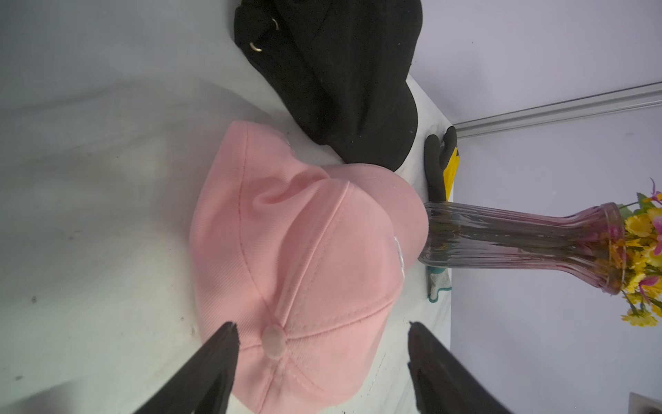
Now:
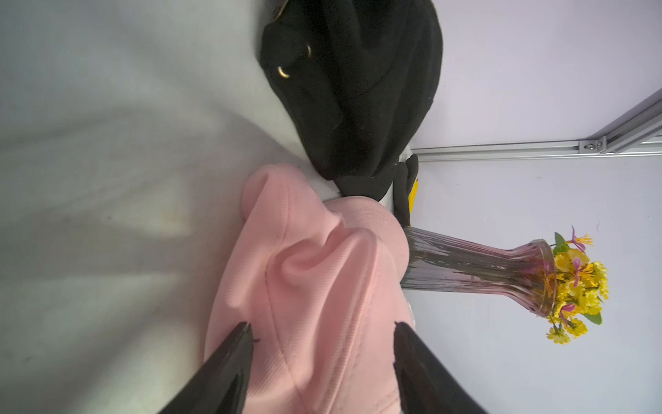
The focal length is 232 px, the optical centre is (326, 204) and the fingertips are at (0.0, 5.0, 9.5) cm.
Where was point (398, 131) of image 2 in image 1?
[365, 81]
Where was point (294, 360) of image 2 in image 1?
[256, 271]
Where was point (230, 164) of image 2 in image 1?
[213, 126]
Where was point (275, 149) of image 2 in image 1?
[259, 115]
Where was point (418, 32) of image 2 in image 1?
out of view
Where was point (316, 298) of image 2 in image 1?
[280, 224]
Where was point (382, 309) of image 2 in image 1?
[347, 241]
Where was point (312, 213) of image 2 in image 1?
[273, 154]
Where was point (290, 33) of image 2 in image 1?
[253, 11]
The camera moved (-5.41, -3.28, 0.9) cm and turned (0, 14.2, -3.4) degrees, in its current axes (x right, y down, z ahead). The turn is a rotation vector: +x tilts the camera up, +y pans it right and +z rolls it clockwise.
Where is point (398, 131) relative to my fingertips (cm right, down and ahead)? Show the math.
Match in image 1: (365, 81)
Lens distortion: small
With the camera's turn undone = (365, 81) rotated by (0, -14.2, 3.4) degrees = (314, 84)
Shift in x = 314 - 398 = -84 px
Pixels from centre = 314 - 326 = -12 px
Depth = (focal length · move right - pixels from centre · move ahead) / shift = (232 · (-5.41) - (-12) · 0.9) / (-84) = (-1255.12 - (-10.8)) / (-84) = -1244.32 / (-84) = 14.8 cm
Right of the camera ≈ 4.6 cm
Down from the camera ≈ -4.4 cm
From the fingertips = (right, down, depth) - fingertips = (4.6, -4.4, 14.8) - (0.0, 5.0, 9.5) = (4.6, -9.4, 5.3) cm
Between the fingers? no
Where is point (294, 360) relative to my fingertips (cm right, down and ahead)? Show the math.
Match in image 1: (256, 271)
Lens distortion: small
With the camera's turn undone = (256, 271) rotated by (0, -14.2, 3.4) degrees = (182, 272)
Shift in x = 182 - 294 = -112 px
Pixels from centre = 182 - 326 = -144 px
Depth = (focal length · move right - pixels from centre · move ahead) / shift = (232 · (-5.41) - (-144) · 0.9) / (-112) = (-1255.12 - (-129.6)) / (-112) = -1125.52 / (-112) = 10.0 cm
Right of the camera ≈ -1.4 cm
Down from the camera ≈ 6.2 cm
From the fingertips = (right, down, depth) - fingertips = (-1.4, 6.2, 10.0) - (0.0, 5.0, 9.5) = (-1.4, 1.2, 0.5) cm
Between the fingers? maybe
